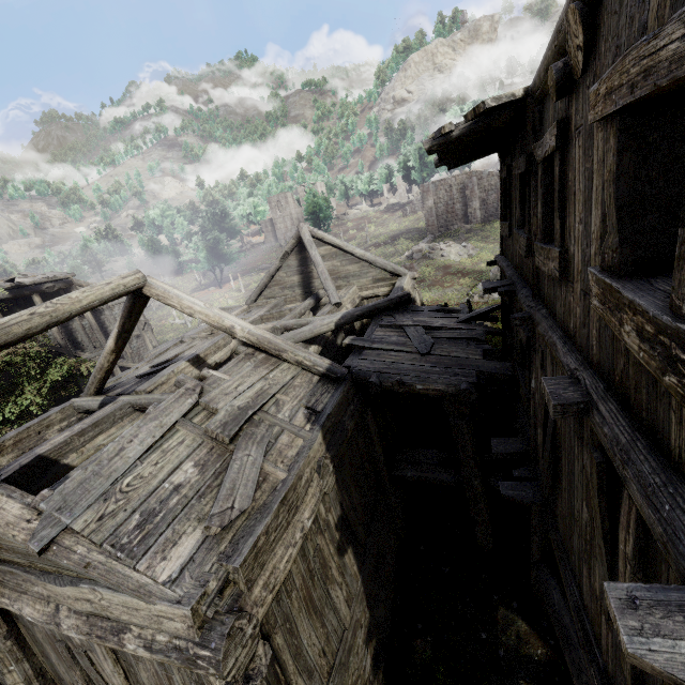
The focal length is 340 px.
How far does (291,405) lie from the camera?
252 inches

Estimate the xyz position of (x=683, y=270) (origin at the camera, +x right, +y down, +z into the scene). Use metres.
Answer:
(1.41, -0.30, 1.42)

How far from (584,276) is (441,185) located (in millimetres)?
43006

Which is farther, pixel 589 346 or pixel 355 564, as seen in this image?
pixel 355 564

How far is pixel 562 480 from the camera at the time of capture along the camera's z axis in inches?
161

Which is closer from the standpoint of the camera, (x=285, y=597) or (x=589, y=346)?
(x=589, y=346)

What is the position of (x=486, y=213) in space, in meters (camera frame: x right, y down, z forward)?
(16.85, -15.10, 40.09)

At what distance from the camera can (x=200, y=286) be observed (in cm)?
6931

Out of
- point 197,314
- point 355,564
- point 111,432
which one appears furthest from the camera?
point 111,432

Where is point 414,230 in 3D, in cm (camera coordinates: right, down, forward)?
(1057, -1636, 5009)

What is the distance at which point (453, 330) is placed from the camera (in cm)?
919

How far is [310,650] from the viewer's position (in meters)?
4.80

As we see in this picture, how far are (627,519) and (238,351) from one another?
22.9 ft

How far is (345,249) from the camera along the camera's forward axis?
15.5 meters

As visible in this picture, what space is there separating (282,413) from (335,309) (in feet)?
25.9

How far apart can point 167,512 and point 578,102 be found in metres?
5.83

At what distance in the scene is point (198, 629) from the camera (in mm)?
3523

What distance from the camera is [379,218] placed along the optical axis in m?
71.2

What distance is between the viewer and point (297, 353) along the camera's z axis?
7395 mm

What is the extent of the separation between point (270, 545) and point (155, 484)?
1.69m

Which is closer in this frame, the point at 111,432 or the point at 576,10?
the point at 576,10

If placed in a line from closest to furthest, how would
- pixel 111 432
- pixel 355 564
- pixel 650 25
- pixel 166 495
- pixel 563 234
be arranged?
pixel 650 25, pixel 563 234, pixel 166 495, pixel 355 564, pixel 111 432

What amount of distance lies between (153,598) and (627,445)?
452cm
